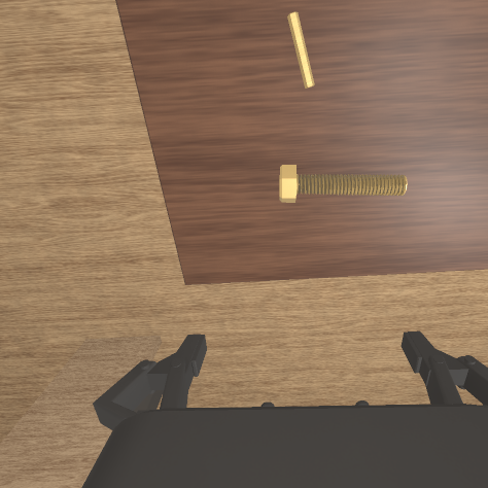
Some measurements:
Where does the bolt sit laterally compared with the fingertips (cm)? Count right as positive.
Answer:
3.9
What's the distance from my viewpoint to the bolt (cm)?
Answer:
27.5
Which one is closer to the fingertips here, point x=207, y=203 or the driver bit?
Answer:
point x=207, y=203
